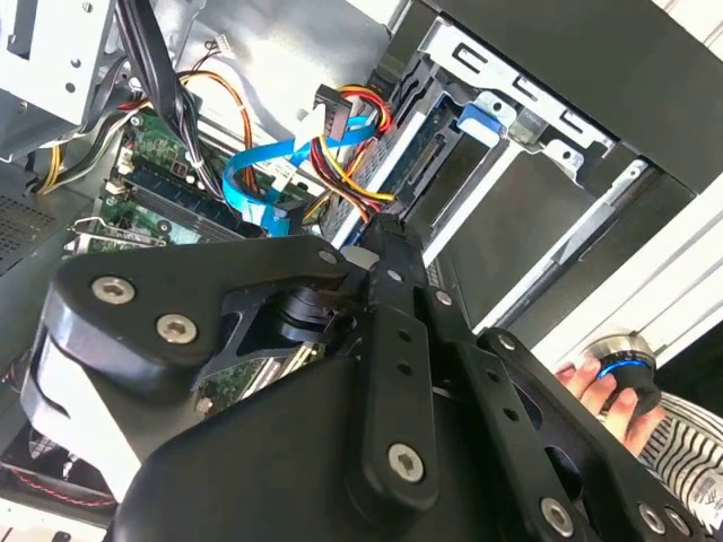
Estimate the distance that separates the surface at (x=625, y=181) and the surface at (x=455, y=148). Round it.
Taking depth into account, the surface at (x=625, y=181) and the surface at (x=455, y=148) are 7 centimeters apart.
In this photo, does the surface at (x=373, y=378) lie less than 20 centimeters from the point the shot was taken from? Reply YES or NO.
YES
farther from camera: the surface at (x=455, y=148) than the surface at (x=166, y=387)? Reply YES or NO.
YES
